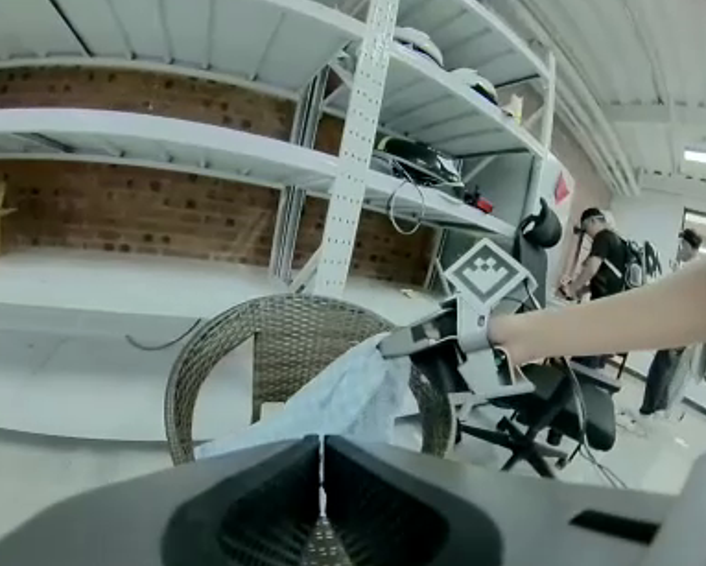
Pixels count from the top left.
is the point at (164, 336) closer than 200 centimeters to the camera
Yes.
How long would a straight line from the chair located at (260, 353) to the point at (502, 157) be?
159.6 centimeters or so.
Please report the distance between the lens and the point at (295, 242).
139.5 centimeters from the camera.
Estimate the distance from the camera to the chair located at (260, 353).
I'd estimate 59.1 centimeters.
